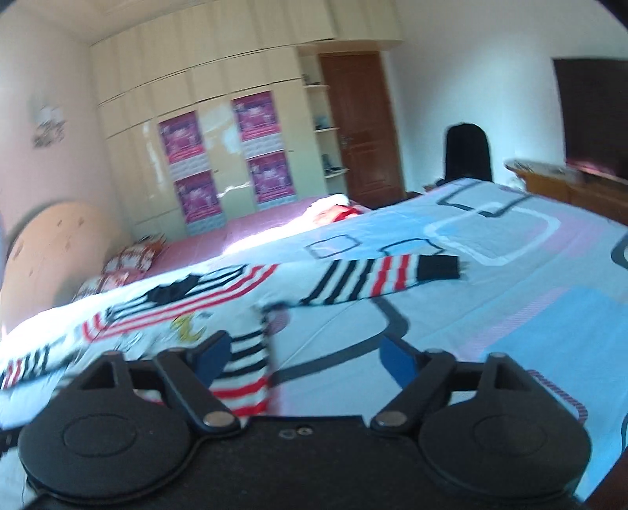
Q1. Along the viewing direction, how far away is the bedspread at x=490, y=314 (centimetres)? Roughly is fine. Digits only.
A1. 32

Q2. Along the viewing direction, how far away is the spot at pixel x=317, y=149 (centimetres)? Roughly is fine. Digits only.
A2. 279

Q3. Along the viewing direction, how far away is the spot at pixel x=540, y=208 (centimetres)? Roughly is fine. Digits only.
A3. 52

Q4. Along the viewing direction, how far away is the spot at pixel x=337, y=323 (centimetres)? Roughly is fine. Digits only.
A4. 39

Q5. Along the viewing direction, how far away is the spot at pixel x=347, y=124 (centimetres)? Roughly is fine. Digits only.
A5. 320

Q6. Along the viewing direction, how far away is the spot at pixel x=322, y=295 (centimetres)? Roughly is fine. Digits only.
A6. 46

